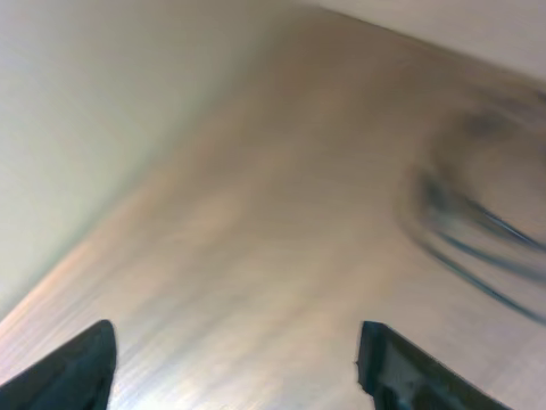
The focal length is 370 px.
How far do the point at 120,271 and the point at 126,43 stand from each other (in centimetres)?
31.5

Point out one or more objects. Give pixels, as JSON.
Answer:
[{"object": "cables", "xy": [485, 256]}]

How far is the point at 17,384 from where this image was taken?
58mm

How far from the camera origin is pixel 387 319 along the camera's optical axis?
0.358m

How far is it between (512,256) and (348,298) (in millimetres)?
149

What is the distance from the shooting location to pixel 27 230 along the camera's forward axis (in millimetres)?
529

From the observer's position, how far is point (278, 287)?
0.412 m

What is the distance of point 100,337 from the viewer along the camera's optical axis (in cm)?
8.0

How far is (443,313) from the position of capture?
1.125 ft

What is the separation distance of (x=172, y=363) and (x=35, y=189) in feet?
1.039

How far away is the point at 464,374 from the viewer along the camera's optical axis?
0.318 meters

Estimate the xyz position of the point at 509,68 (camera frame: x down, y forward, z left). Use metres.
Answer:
(-0.148, 0.421, -0.256)

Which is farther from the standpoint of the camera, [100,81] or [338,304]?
[100,81]

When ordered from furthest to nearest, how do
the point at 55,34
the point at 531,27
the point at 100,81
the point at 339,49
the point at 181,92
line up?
the point at 181,92 → the point at 339,49 → the point at 100,81 → the point at 55,34 → the point at 531,27

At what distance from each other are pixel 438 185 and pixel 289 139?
0.629 feet

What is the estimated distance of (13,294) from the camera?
569 millimetres

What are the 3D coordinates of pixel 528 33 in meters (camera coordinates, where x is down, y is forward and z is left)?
(-0.167, 0.377, -0.248)

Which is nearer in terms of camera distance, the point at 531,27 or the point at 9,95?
the point at 531,27
